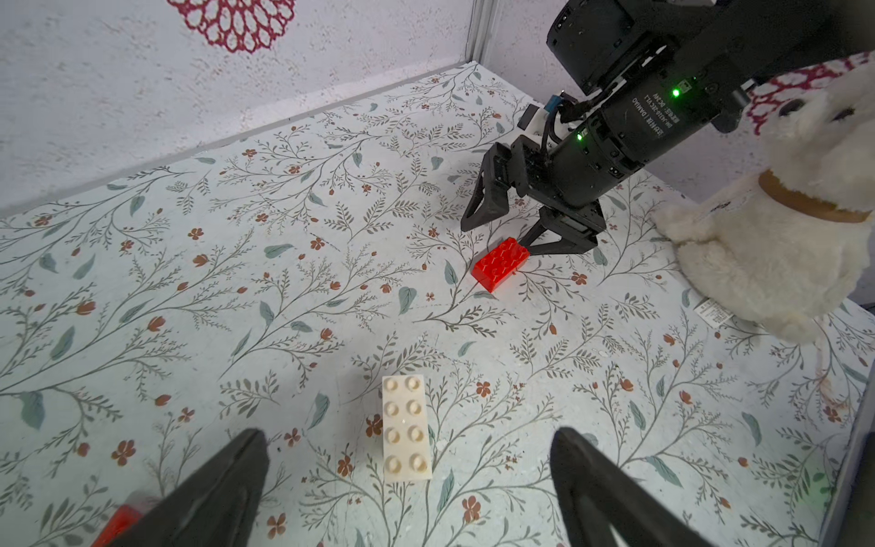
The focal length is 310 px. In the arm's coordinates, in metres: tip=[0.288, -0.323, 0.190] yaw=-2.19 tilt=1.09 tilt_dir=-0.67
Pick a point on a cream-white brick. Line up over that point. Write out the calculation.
Cream-white brick: pixel (407, 429)
Going straight down, the gripper lands at: (400, 476)
Error right in the image: about 0.004 m
Error up in the image: about 0.026 m
Image right, in the arm's axes = (cos(yaw), sin(yaw)) = (cos(-2.19), sin(-2.19)) = (-0.580, -0.814)
Image up, in the arm's axes = (-sin(yaw), cos(yaw)) = (0.814, -0.580)
Move = error right * image right + error up * image up = 0.004 * (-0.580, -0.814) + 0.026 * (0.814, -0.580) = (0.019, -0.018) m
Target = tip + move = (0.288, -0.323) + (0.019, -0.018) = (0.307, -0.341) m
Distance to move = sqrt(0.019^2 + (-0.018)^2) = 0.026 m
Lined up already (within 0.02 m)? 0.026 >= 0.02, so no
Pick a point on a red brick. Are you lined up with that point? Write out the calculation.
Red brick: pixel (500, 263)
Going straight down, the gripper lands at: (400, 476)
Error right in the image: about 0.109 m
Error up in the image: about 0.192 m
Image right, in the arm's axes = (cos(yaw), sin(yaw)) = (cos(-2.19), sin(-2.19)) = (-0.580, -0.814)
Image up, in the arm's axes = (-sin(yaw), cos(yaw)) = (0.814, -0.580)
Move = error right * image right + error up * image up = 0.109 * (-0.580, -0.814) + 0.192 * (0.814, -0.580) = (0.093, -0.200) m
Target = tip + move = (0.288, -0.323) + (0.093, -0.200) = (0.381, -0.523) m
Distance to move = sqrt(0.093^2 + (-0.200)^2) = 0.221 m
Lined up (within 0.02 m)? 0.221 >= 0.02, so no
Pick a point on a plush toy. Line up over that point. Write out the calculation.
Plush toy: pixel (766, 255)
Going straight down, the gripper lands at: (400, 476)
Error right in the image: about 0.381 m
Error up in the image: about 0.183 m
Image right, in the arm's axes = (cos(yaw), sin(yaw)) = (cos(-2.19), sin(-2.19)) = (-0.580, -0.814)
Image up, in the arm's axes = (-sin(yaw), cos(yaw)) = (0.814, -0.580)
Move = error right * image right + error up * image up = 0.381 * (-0.580, -0.814) + 0.183 * (0.814, -0.580) = (-0.072, -0.416) m
Target = tip + move = (0.288, -0.323) + (-0.072, -0.416) = (0.216, -0.739) m
Distance to move = sqrt((-0.072)^2 + (-0.416)^2) = 0.422 m
Lined up already (within 0.02 m)? 0.422 >= 0.02, so no
